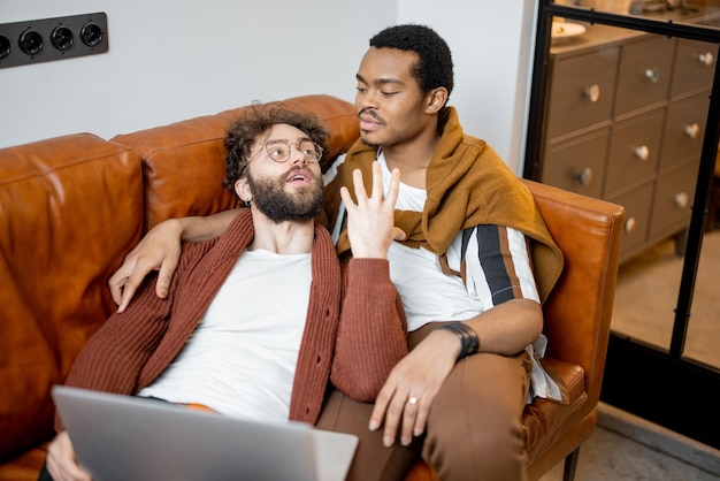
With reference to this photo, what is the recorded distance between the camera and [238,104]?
8.80 feet

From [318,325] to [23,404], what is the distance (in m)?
0.60

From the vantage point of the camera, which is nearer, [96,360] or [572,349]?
[96,360]

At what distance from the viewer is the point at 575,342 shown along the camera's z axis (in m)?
2.07

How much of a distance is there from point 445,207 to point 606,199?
1005 millimetres

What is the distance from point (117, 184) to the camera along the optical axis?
1.83 m

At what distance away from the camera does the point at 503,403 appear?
159cm

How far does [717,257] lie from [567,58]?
2.51ft

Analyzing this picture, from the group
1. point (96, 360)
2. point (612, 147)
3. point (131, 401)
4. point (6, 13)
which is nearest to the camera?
point (131, 401)

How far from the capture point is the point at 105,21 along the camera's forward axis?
7.37 feet

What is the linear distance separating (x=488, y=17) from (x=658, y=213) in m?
0.83

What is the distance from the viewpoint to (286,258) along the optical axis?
1922 mm

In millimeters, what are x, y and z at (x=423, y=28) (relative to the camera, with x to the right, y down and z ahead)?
(157, -524, 2094)

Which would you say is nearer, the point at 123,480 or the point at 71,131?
the point at 123,480

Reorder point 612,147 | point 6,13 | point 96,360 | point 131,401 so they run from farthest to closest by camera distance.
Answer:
point 612,147, point 6,13, point 96,360, point 131,401

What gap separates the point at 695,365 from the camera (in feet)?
8.39

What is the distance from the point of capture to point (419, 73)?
2.03m

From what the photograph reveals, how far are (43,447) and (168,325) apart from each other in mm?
350

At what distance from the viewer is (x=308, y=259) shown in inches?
76.1

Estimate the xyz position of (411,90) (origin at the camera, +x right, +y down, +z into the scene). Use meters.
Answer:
(0.12, -0.36, 2.03)

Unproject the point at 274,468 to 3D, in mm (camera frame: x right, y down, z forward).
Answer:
(-131, 348, 1294)

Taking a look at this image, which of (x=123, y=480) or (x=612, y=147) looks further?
(x=612, y=147)

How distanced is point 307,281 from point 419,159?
454 mm
